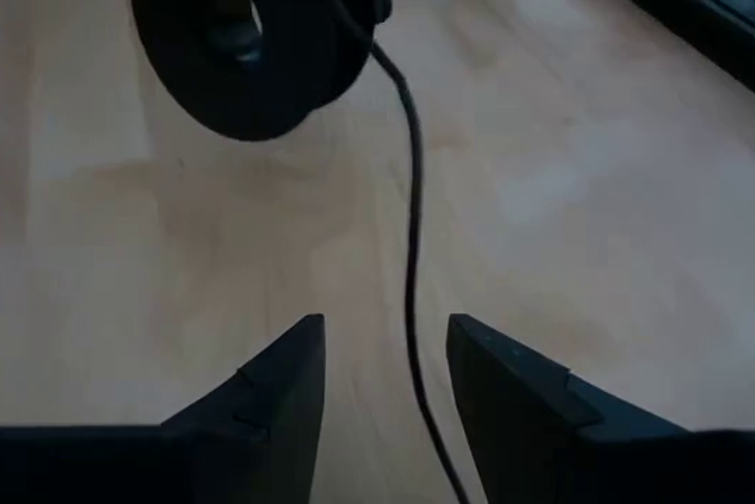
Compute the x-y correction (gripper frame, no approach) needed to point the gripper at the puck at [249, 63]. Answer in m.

0.038 to the left, 0.061 up

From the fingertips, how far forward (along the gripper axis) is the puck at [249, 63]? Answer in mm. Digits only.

50

